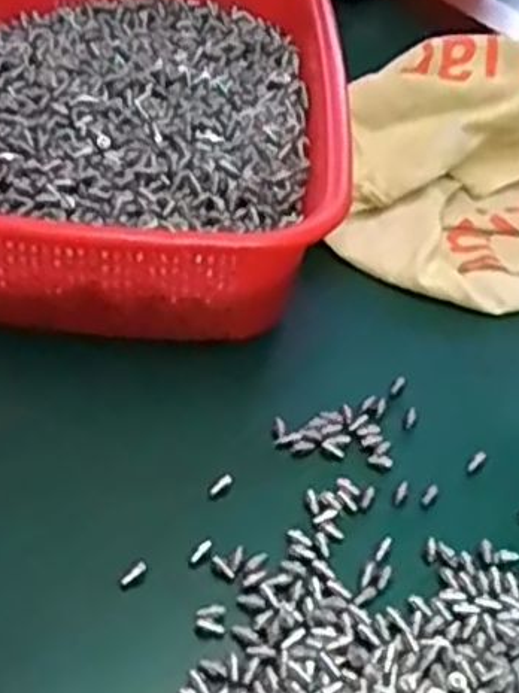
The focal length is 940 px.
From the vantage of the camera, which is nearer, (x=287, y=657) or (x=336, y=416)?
(x=287, y=657)

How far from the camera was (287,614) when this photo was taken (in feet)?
1.05

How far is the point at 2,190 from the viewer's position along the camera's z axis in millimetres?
417

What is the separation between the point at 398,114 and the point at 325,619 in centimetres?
28.9

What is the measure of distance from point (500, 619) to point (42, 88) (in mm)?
322

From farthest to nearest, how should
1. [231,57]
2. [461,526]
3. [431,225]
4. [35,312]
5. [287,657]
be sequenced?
[231,57] → [431,225] → [35,312] → [461,526] → [287,657]

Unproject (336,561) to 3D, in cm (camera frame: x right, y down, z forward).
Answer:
(2.8, 7.8, 34.0)

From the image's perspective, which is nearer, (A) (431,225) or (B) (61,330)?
(B) (61,330)

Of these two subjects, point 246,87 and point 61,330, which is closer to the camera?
point 61,330

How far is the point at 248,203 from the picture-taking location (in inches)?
16.88

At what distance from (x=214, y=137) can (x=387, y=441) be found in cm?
17.3

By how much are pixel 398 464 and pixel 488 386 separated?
68 millimetres

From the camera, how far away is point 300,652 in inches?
12.21

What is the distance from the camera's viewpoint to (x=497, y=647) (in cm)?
31.9

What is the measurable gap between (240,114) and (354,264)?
0.311ft

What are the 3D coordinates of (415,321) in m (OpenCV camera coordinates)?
(0.074, -0.012, 0.452)

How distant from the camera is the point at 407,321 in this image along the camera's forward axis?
0.45m

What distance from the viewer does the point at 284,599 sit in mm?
325

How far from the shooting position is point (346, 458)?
380 mm

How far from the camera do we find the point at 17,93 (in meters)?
0.46

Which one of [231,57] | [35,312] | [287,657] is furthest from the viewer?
[231,57]

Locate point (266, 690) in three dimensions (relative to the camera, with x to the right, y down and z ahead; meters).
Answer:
(0.002, 0.111, 0.299)

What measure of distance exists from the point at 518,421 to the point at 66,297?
0.20 m
